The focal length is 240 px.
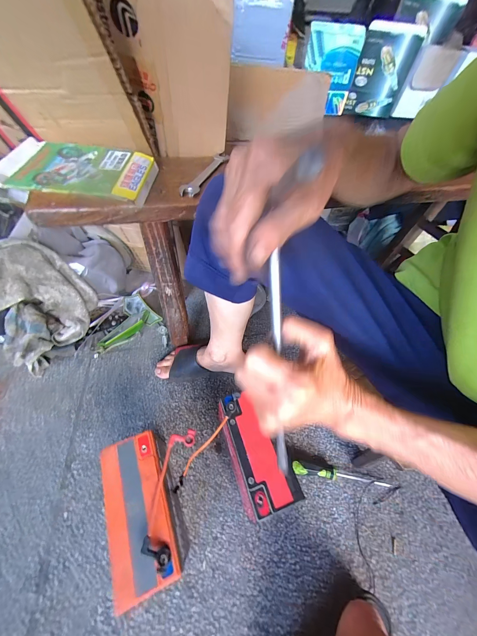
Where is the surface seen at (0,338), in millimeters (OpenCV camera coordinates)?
(-612, 53, 610)

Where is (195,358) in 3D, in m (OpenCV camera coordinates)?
(-0.100, 0.094, 0.553)

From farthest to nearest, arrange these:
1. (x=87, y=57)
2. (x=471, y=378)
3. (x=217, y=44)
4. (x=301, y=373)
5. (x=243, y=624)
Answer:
1. (x=243, y=624)
2. (x=217, y=44)
3. (x=87, y=57)
4. (x=471, y=378)
5. (x=301, y=373)

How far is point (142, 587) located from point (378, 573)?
42.8 centimetres

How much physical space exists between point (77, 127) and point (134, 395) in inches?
20.64

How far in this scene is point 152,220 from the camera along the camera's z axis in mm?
349

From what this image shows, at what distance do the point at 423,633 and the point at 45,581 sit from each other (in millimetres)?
638

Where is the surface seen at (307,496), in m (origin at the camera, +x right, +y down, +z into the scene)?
(0.143, 0.369, 0.489)

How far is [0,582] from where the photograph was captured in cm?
39.4

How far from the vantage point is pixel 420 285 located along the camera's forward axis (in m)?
0.334

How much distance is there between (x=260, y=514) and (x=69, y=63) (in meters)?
0.627

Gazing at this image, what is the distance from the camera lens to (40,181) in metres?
0.302

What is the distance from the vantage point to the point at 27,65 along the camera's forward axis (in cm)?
28.9

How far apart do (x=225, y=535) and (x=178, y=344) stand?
1.326ft

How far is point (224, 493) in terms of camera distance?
480 millimetres

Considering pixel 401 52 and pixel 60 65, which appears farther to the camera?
pixel 401 52

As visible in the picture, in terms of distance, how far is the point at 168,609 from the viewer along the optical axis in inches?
15.23

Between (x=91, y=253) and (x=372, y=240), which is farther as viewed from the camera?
(x=372, y=240)

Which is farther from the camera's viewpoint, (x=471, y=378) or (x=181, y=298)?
(x=181, y=298)

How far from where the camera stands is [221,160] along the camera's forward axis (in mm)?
407

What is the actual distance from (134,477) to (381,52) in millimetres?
1009

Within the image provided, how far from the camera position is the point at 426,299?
32.4cm

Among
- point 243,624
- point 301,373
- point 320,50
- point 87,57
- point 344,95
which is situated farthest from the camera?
point 344,95
